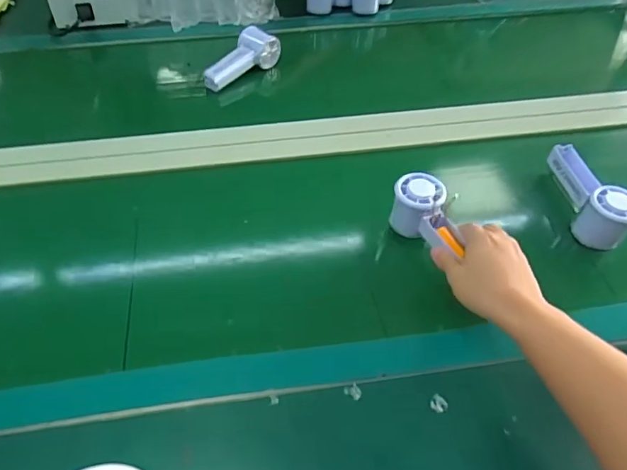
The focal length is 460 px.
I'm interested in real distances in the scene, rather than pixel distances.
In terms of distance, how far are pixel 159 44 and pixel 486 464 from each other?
92.9cm

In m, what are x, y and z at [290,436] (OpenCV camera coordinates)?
(-0.023, 0.192, 0.439)

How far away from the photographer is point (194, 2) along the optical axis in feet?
3.009

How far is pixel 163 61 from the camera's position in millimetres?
977

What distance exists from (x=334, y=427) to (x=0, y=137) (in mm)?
962

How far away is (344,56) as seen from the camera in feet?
3.844

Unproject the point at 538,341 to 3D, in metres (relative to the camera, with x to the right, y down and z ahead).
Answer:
(0.179, 0.086, 0.385)

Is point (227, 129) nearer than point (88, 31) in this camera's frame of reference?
No

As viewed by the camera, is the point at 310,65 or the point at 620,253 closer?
the point at 620,253

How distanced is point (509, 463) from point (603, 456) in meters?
0.106

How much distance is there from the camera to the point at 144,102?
105.9cm

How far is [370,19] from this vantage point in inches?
39.82

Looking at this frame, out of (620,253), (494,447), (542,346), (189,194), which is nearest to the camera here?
(542,346)

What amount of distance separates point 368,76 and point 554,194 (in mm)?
818

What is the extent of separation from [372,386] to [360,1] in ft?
2.730

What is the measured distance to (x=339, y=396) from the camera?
1.489 ft

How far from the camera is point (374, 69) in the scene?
4.452ft

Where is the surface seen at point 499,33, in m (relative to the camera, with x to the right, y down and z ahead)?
(0.516, -0.566, 1.333)

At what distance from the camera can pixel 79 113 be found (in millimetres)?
1022

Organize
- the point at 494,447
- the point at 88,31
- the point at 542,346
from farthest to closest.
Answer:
1. the point at 88,31
2. the point at 494,447
3. the point at 542,346

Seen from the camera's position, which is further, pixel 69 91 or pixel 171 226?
pixel 171 226

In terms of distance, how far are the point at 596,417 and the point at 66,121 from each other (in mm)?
1102

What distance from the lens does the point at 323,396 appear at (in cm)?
45.3
